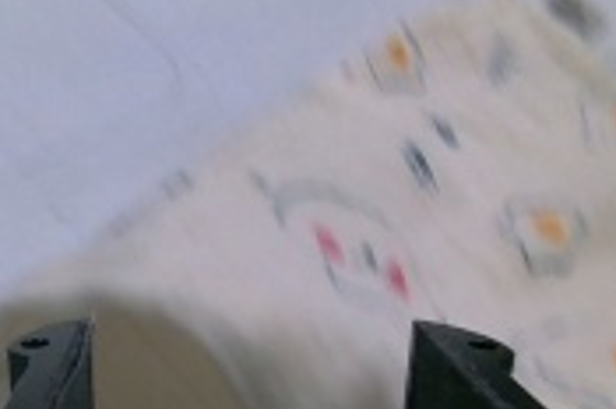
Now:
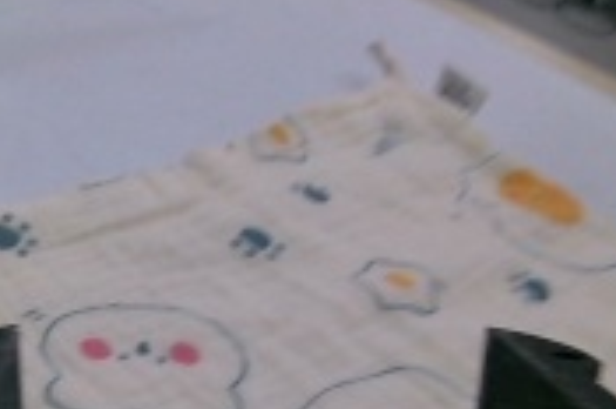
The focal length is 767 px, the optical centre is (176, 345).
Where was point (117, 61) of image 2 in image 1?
out of view
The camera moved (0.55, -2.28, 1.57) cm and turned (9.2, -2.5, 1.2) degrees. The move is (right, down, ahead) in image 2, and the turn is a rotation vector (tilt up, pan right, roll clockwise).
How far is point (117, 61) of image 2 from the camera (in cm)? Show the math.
In image 1: out of view, so can't triangulate
Estimated depth: about 34.5 cm
